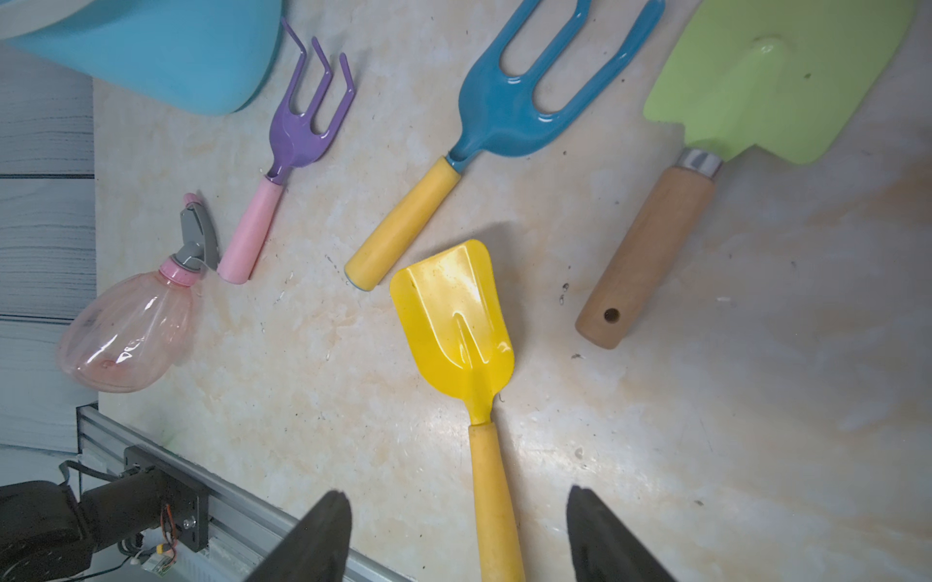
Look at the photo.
The Euclidean distance from the gripper fingertips to the blue fork near (x=506, y=128) is 174 millimetres.
In the gripper's camera frame, the direction toward the shovel near (x=772, y=69) is up.
The shovel near (x=772, y=69) lies to the gripper's right.
The axial distance from the jaws to the shovel near (x=772, y=69) is 95 millimetres.
